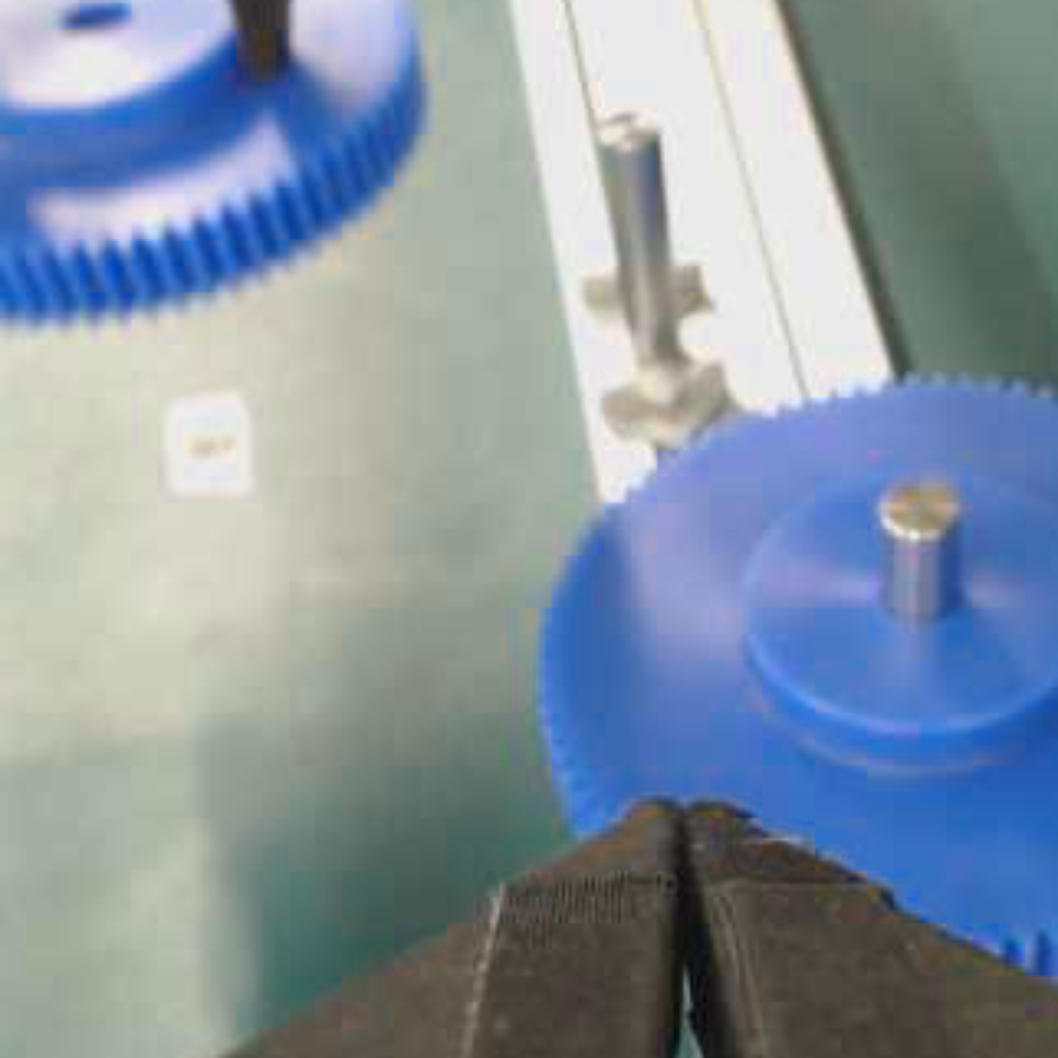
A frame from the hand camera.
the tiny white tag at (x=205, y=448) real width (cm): 2.0
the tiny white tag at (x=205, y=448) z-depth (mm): 455
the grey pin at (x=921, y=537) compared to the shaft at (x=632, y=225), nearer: grey pin
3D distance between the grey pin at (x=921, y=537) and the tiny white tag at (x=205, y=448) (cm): 20.4
